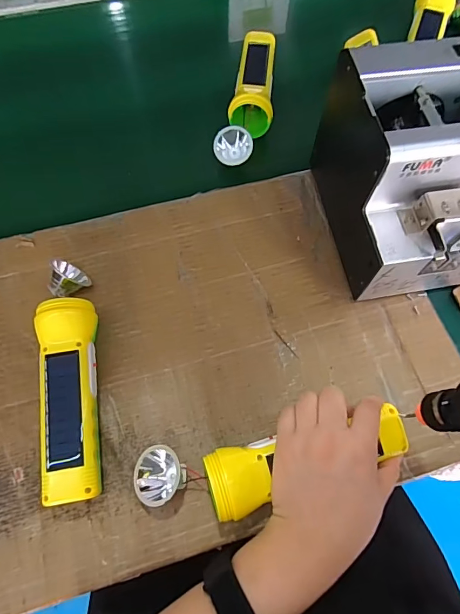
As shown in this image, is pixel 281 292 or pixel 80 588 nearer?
pixel 80 588

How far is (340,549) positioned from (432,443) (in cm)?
14.4

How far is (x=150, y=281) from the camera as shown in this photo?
0.412 m

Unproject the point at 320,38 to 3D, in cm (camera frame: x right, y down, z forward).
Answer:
(20.4, -60.3, 90.3)

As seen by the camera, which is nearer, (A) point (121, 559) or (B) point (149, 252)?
(A) point (121, 559)

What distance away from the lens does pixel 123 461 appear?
344 mm

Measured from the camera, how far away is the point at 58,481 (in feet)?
1.012

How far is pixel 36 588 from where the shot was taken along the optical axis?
307mm

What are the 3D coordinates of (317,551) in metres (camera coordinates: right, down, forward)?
(0.057, 0.158, 0.260)

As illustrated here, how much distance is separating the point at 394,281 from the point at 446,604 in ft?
1.059

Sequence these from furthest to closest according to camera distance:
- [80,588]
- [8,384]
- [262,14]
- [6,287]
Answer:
[262,14], [6,287], [8,384], [80,588]

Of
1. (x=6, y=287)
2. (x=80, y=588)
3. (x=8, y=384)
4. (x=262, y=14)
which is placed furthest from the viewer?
(x=262, y=14)

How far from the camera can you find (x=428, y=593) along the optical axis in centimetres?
38.8

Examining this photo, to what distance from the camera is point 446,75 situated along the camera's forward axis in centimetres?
34.7

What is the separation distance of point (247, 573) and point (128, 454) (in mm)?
136

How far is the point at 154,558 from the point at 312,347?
0.224 m

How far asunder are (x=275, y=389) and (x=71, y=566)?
0.708 ft

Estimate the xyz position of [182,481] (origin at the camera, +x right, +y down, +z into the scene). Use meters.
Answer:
(-0.039, 0.144, 0.333)

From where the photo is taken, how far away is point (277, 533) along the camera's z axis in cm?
27.7

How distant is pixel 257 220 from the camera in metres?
0.446

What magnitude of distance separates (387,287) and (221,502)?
0.242m

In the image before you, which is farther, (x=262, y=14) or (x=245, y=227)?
(x=262, y=14)

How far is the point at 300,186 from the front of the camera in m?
0.464
